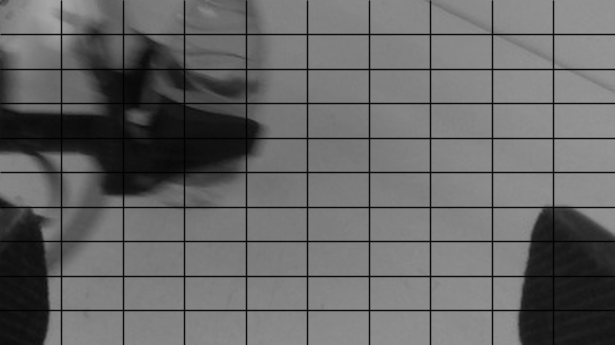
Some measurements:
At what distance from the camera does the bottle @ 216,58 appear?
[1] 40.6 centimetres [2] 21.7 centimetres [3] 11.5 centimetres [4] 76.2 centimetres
1
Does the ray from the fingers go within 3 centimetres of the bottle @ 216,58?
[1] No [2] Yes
1
